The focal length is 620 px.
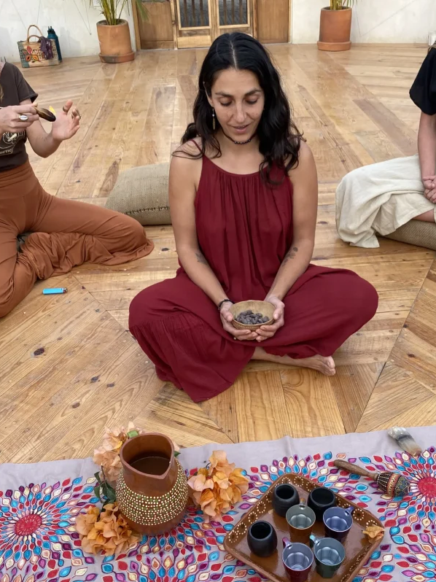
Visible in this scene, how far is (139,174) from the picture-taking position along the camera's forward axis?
3.38 metres

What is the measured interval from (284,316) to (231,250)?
1.01 ft

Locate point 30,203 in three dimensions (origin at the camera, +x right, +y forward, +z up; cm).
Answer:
(-84, 286, 39)

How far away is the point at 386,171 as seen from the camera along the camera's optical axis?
298 cm

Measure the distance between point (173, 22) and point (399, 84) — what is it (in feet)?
9.42

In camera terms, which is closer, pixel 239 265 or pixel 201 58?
pixel 239 265

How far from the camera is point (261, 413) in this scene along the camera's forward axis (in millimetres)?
2053

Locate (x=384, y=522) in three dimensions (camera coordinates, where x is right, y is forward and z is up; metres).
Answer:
(0.45, 1.63, -0.63)

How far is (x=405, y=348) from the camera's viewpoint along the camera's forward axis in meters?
2.34

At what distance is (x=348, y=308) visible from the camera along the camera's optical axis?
214 centimetres

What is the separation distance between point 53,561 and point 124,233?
5.71 ft

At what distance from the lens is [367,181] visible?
2958 mm

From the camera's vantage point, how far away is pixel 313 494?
159 cm

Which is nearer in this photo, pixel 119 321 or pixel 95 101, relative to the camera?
pixel 119 321

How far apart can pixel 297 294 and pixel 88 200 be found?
1840mm

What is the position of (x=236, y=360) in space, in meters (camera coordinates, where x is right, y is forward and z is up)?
(0.07, 2.20, -0.25)

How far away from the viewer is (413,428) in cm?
193

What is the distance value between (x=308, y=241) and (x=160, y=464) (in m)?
1.04

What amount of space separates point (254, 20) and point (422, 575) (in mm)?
6752

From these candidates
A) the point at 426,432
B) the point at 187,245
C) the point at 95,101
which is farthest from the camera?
the point at 95,101

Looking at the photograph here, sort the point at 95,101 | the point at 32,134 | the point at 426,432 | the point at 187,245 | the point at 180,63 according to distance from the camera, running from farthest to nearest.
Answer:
the point at 180,63 → the point at 95,101 → the point at 32,134 → the point at 187,245 → the point at 426,432

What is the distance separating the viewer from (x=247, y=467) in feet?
5.99
